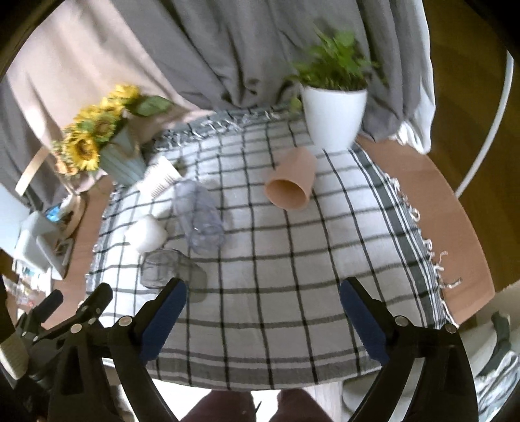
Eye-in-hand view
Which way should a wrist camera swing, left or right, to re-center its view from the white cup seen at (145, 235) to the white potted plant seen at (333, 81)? Right
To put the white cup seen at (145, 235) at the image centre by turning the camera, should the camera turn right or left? Left
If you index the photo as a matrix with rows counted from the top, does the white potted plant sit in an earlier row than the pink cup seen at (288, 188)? Yes
